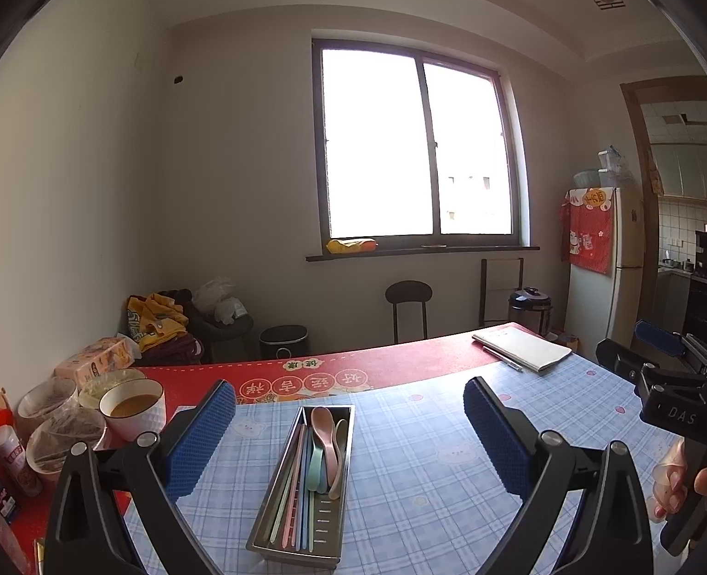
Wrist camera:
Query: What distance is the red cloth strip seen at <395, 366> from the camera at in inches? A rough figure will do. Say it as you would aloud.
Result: Twenty-six inches
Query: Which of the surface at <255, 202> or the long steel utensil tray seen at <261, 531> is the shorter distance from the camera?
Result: The long steel utensil tray seen at <261, 531>
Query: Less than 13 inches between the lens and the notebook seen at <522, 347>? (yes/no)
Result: No
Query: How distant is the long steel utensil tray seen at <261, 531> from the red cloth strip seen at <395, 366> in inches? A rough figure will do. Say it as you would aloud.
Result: Twenty inches
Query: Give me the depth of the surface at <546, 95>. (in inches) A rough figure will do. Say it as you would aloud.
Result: Fifty-eight inches
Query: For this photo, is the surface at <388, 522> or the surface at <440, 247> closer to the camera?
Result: The surface at <388, 522>
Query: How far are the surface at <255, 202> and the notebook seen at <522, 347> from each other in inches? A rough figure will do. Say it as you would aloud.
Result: Fifty inches
